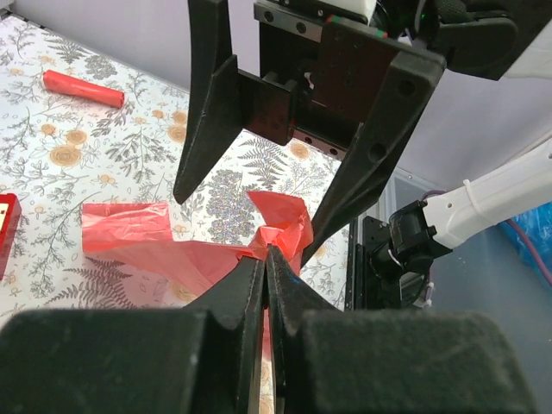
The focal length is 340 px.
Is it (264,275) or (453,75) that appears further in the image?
(453,75)

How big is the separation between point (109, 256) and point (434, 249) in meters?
0.442

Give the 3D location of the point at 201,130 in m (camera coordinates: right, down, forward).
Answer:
(-0.042, -0.049, 0.209)

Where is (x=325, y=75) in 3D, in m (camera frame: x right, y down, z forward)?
(0.031, -0.073, 0.184)

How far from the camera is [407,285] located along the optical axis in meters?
0.567

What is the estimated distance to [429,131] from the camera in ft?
2.310

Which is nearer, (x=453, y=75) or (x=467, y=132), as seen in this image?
(x=453, y=75)

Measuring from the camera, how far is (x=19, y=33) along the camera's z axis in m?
0.588

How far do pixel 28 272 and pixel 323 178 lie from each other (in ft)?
1.635

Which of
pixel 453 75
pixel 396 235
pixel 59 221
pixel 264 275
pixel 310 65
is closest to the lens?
pixel 264 275

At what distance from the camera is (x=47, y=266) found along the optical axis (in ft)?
1.313

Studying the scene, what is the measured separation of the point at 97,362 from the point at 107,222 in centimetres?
47.3

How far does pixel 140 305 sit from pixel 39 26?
57.0cm

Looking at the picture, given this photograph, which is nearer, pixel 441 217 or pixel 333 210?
pixel 333 210

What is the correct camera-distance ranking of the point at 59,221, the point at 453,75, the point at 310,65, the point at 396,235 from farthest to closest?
the point at 453,75 → the point at 396,235 → the point at 59,221 → the point at 310,65

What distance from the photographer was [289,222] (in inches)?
6.42

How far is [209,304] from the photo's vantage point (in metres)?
0.080

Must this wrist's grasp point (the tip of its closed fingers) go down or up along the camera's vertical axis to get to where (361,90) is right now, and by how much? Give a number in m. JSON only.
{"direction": "up", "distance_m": 0.082}

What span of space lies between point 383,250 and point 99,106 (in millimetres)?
530

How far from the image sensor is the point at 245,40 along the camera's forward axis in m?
0.616

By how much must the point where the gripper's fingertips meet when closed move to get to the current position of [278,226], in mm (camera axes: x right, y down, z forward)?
(6, -10, 14)

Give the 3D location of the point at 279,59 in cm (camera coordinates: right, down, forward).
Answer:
(0.6, -9.3, 20.7)

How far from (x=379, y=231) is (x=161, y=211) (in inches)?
15.24

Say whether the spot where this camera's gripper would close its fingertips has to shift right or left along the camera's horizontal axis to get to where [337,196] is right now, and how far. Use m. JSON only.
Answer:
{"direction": "right", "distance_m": 0.038}

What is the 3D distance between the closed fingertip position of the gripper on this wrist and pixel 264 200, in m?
0.033

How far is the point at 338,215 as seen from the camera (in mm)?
206

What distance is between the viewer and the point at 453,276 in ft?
2.136
